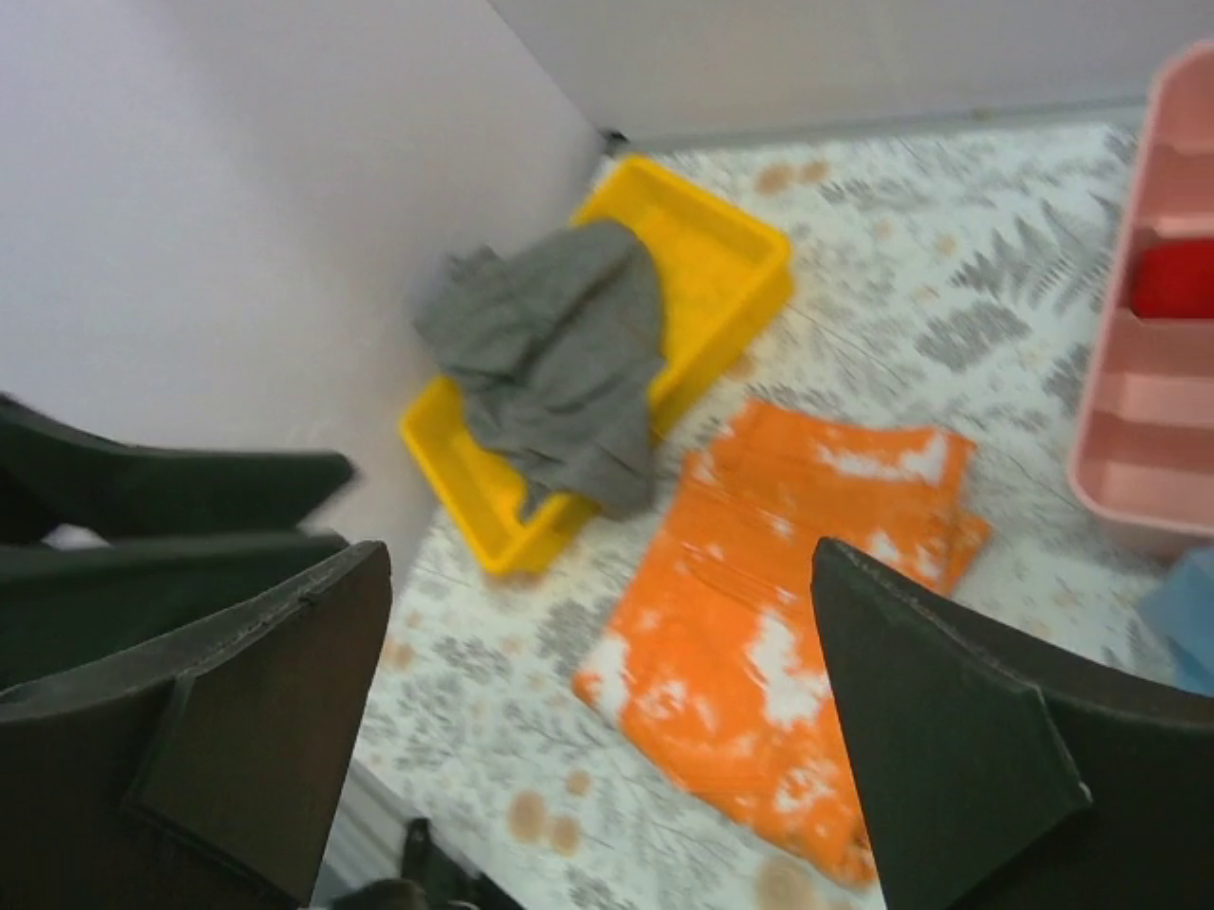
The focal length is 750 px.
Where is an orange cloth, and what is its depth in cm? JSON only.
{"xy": [706, 664], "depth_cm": 52.5}
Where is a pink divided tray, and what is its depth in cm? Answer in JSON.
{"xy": [1144, 444], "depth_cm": 42.5}
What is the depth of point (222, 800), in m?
0.085
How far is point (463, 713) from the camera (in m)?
0.672
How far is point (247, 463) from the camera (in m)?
0.255
